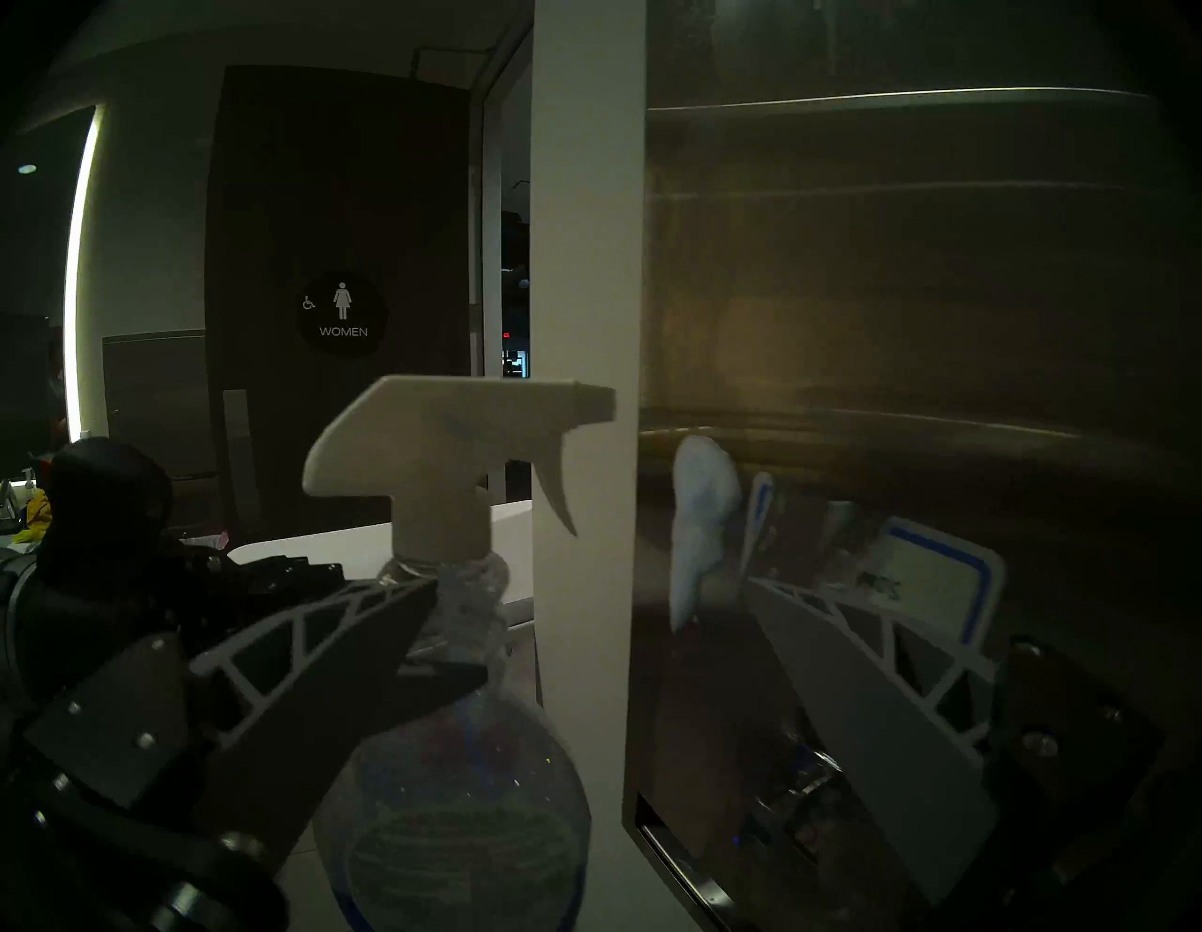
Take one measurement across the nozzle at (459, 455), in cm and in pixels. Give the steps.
True size ≈ 6.4 cm
Endpoints: (455, 563), (462, 377)
Apparent size = sqrt((462 - 455)^2 + (563 - 377)^2) = 186 px
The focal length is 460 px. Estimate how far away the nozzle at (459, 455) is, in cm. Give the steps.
Distance = focal length * true size / apparent size = 460 * 6.4 / 186 = 15.8 cm
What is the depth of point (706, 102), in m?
0.166
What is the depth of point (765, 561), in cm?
16.6
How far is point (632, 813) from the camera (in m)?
0.271
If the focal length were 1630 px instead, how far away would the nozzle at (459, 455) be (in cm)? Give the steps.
Distance = focal length * true size / apparent size = 1630 * 6.4 / 186 = 56.1 cm
